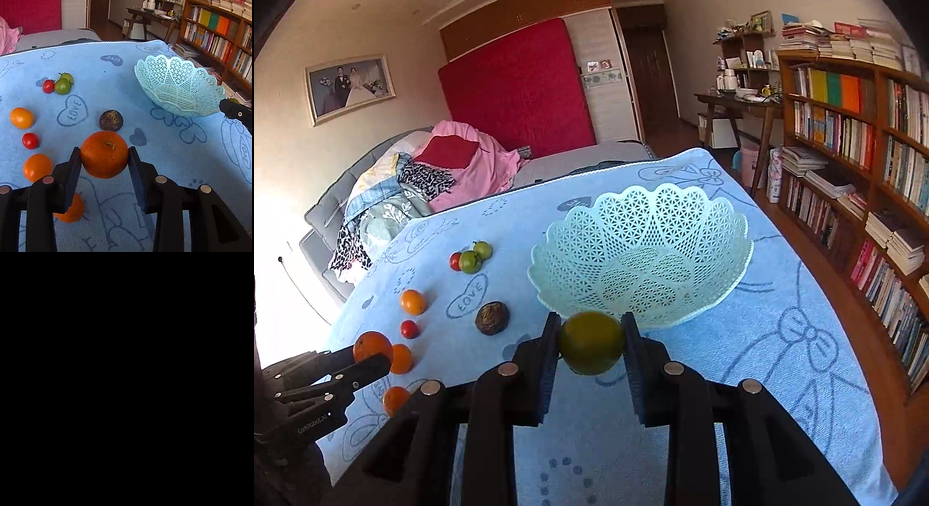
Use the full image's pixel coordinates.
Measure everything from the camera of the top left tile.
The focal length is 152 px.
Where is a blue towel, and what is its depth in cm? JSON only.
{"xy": [155, 147], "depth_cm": 23.7}
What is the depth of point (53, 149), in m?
0.219
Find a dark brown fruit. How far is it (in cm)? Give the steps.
Pixel: (111, 120)
Edge pixels: (99, 118), (123, 122)
Apparent span = √((123 - 99)² + (122 - 118)²) = 24 px
Physical span ≈ 4.0 cm
Depth = focal length · physical span / apparent span = 152 · 4.0 / 24 = 25.3 cm
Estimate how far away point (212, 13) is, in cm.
103.6
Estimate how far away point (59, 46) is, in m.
0.500
